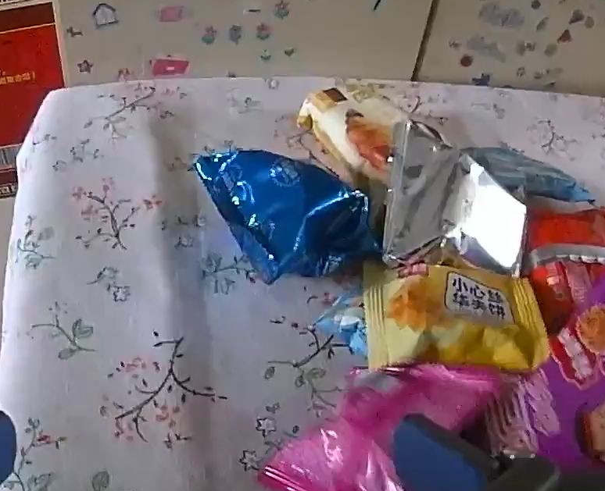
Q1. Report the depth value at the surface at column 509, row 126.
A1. 42.9 centimetres.

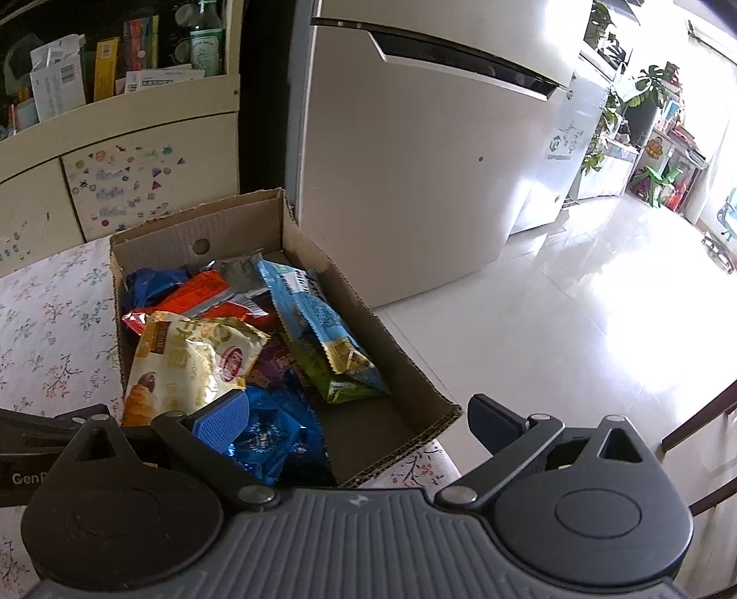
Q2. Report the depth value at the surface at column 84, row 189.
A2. 34.4 centimetres.

